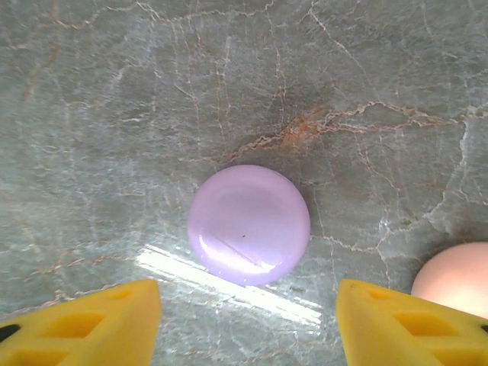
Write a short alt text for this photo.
A yellow gripper is over a dark, veined stone-like surface with a round purple object on it and a pinkish one at the edge.

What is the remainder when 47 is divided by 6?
The remainder is 5.

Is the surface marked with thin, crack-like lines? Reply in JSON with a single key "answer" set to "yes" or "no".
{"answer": "yes"}

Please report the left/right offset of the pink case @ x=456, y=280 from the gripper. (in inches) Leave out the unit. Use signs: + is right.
2.9

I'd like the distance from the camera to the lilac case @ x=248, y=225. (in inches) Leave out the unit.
4.4

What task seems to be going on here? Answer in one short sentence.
The gripper seems to be lining up to pick up a smooth, round object from the surface.

